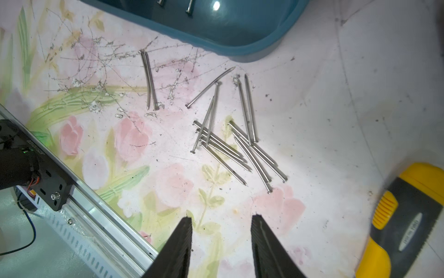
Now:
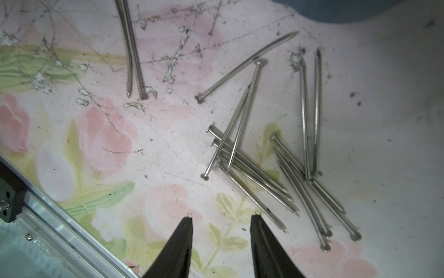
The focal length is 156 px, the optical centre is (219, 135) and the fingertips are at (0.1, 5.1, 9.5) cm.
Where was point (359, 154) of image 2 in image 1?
[277, 128]
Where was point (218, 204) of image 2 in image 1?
[203, 173]
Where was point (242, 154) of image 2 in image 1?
[213, 136]
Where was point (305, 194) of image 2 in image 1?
[252, 156]
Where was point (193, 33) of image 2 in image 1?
[183, 71]
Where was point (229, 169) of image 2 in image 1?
[207, 146]
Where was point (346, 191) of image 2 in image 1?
[275, 151]
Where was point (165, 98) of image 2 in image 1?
[169, 108]
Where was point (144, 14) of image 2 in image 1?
[157, 64]
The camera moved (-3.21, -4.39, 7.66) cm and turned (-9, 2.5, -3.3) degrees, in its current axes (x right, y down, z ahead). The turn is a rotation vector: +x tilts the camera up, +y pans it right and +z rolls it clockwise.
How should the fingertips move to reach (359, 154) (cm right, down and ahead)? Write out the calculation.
In image 1: (277, 128)
Lens distortion: small
With the camera's turn undone = (277, 128) rotated by (9, -2.5, 3.3) degrees = (271, 107)
Shift in x = 271 - 359 = -88 px
Pixels from centre = 271 - 219 = 52 px
Depth = (focal length * move right - pixels from centre * move ahead) / shift = (156 * (-3.21) - 52 * 7.66) / (-88) = (-500.76 - 398.32) / (-88) = -899.08 / (-88) = 10.2 cm
Right of the camera = (x - centre x) * depth / focal length = (359 - 219) * 10.2 / 156 = 9.2 cm
Down from the camera = (y - centre y) * depth / focal length = (154 - 135) * 10.2 / 156 = 1.2 cm
From the fingertips = (right, down, depth) - fingertips = (9.2, 1.2, 10.2) - (0.1, 5.1, 9.5) = (9.1, -3.9, 0.7) cm
Between the fingers? no
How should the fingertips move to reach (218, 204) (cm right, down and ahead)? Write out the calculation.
In image 1: (203, 173)
Lens distortion: small
With the camera's turn undone = (203, 173) rotated by (9, -2.5, 3.3) degrees = (195, 147)
Shift in y = 147 - 204 = -57 px
Pixels from centre = 147 - 135 = 12 px
Depth = (focal length * move down - pixels from centre * move ahead) / shift = (156 * (-4.39) - 12 * 7.66) / (-57) = (-684.84 - 91.92) / (-57) = -776.76 / (-57) = 13.6 cm
Right of the camera: about -0.1 cm
Down from the camera: about 5.6 cm
From the fingertips = (right, down, depth) - fingertips = (-0.1, 5.6, 13.6) - (0.1, 5.1, 9.5) = (-0.2, 0.5, 4.1) cm
Between the fingers? no
